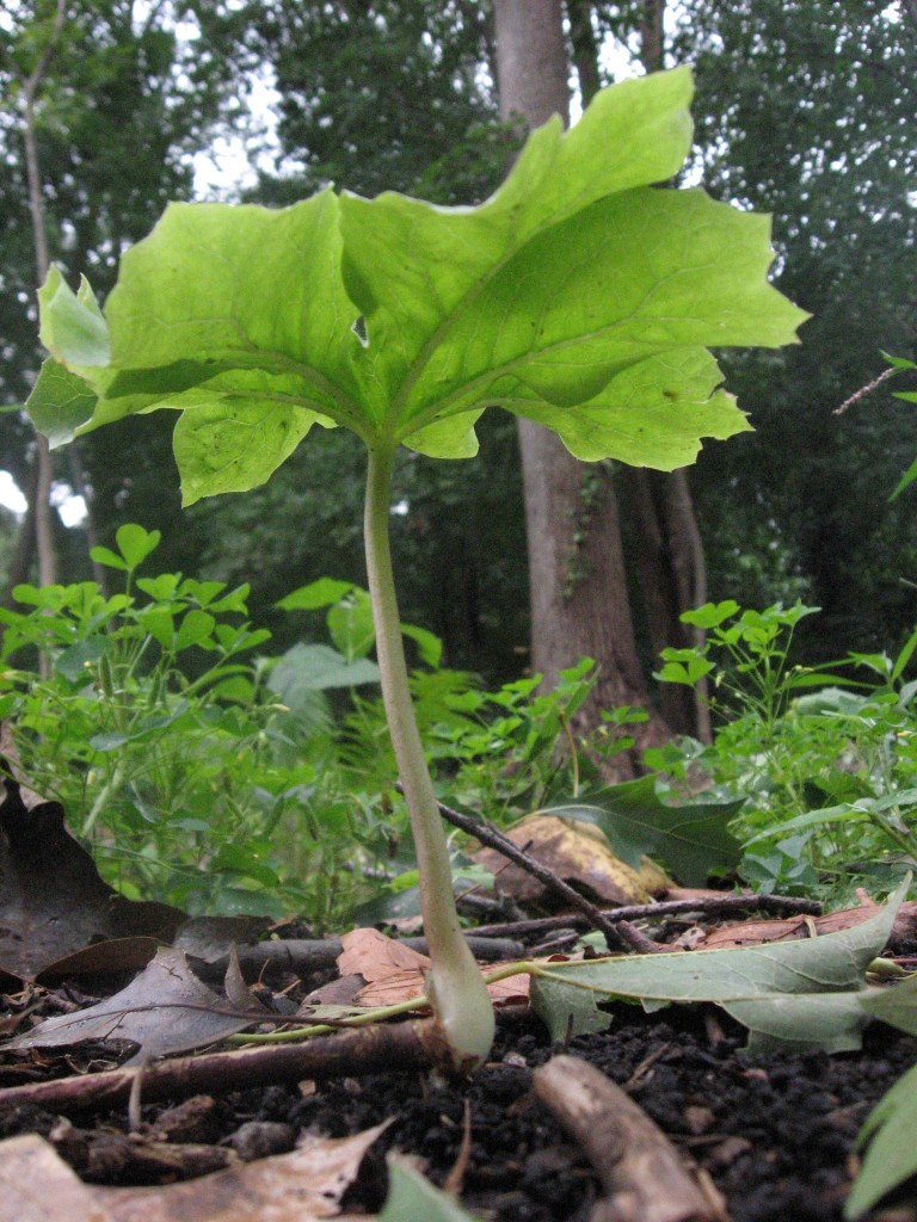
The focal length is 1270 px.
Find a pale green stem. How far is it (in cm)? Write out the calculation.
Location: (423, 809)
Edges: (369, 452), (467, 1063)
Size in the image = √((467 - 369)² + (1063 - 452)²) = 619 px
Actual size ≈ 12.5 cm
Depth = focal length · actual size / size in the image = 1270 · 12.5 / 619 = 25.6 cm
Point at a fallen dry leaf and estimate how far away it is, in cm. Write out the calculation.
Location: (148, 1013)
Edges: (6, 1045), (253, 1018)
Size in the image = √((253 - 6)² + (1045 - 1018)²) = 248 px
Actual size ≈ 5.5 cm
Depth = focal length · actual size / size in the image = 1270 · 5.5 / 248 = 28.2 cm
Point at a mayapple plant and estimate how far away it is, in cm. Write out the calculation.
Location: (431, 355)
Edges: (190, 494), (711, 201)
Size in the image = √((711 - 190)² + (494 - 201)²) = 598 px
Actual size ≈ 12.0 cm
Depth = focal length · actual size / size in the image = 1270 · 12.0 / 598 = 25.5 cm
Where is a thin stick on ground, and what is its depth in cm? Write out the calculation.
Location: (660, 913)
Edges: (474, 927), (814, 901)
Size in the image = √((814 - 474)² + (927 - 901)²) = 341 px
Actual size ≈ 9.7 cm
Depth = focal length · actual size / size in the image = 1270 · 9.7 / 341 = 36.1 cm
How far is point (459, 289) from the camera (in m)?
0.254
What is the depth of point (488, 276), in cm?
25.2
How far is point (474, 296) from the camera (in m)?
0.256
